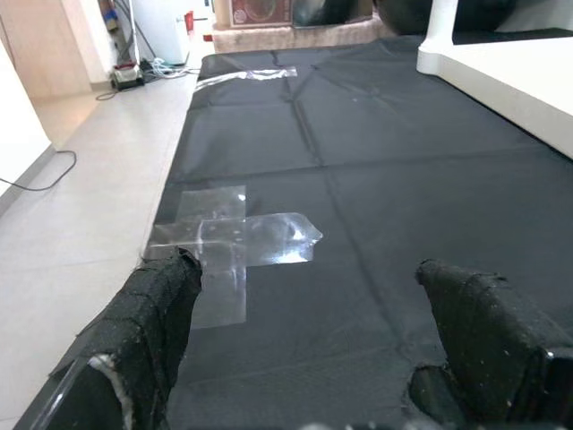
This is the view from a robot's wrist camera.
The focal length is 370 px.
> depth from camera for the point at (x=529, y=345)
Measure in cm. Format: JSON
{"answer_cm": 6.2}
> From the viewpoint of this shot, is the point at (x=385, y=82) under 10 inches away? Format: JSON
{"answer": false}
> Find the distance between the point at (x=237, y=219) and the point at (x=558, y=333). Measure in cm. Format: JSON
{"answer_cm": 26.3}
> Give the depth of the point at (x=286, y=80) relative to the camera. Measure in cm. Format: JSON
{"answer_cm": 63.1}
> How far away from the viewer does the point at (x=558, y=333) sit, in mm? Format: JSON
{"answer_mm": 63}
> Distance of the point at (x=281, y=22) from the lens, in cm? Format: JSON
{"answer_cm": 113.2}
